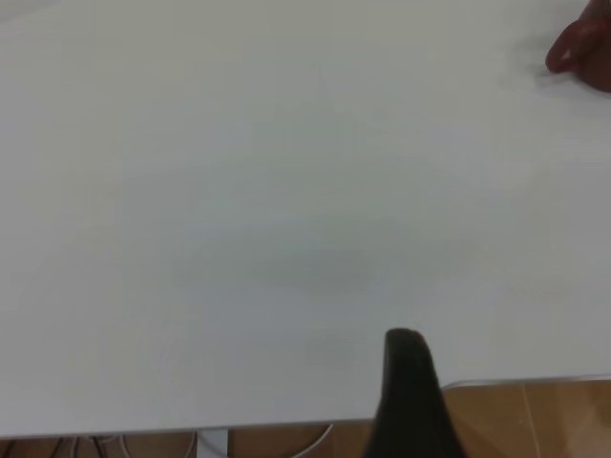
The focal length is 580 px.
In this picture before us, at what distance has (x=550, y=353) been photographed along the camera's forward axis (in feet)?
1.455

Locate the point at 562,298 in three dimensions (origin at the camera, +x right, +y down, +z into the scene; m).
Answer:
(0.197, 0.049, 0.463)

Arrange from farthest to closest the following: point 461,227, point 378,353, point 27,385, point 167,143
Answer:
point 167,143, point 461,227, point 27,385, point 378,353

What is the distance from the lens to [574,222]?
492 millimetres

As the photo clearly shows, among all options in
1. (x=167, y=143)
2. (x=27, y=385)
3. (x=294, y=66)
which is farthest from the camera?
(x=294, y=66)

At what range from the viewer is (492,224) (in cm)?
49.3

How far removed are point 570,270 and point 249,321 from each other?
259mm

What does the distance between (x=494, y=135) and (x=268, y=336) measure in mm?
273

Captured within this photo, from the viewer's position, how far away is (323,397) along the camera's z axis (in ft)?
1.417

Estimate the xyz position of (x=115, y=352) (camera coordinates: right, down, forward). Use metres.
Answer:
(-0.151, 0.089, 0.451)

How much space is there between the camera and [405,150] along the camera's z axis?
20.84 inches

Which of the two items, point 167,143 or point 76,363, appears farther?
point 167,143

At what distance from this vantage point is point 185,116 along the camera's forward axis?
55.1cm

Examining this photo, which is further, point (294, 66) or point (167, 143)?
point (294, 66)

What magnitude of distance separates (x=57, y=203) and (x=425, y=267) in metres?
0.320

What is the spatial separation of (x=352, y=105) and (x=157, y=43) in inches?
8.29

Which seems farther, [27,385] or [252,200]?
[252,200]

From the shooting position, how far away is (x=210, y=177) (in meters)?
0.521

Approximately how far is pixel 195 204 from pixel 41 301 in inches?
5.68

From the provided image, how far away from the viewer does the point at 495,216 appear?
49.7 cm

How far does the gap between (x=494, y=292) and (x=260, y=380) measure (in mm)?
195

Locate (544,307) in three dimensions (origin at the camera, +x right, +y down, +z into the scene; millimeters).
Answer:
(181, 56, 459)

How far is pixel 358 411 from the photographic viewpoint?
0.094 meters
